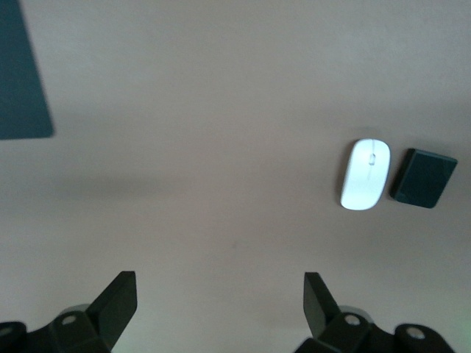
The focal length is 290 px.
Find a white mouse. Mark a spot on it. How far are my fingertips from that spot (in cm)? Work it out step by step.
Where the fingertips would meet: at (219, 287), depth ≈ 16.4 cm
White mouse: at (370, 157), depth ≈ 40.9 cm
Forward = object depth - fingertip depth = 40.9 - 16.4 = 24.5 cm
Right of the fingertips ≈ 20.1 cm
Down from the fingertips ≈ -9.4 cm
Total distance = √(forward² + right² + down²) = √(24.5² + 20.1² + (-9.4)²) = 33.1 cm
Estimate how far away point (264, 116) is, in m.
0.406
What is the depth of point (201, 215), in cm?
45.4
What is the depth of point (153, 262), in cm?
48.1
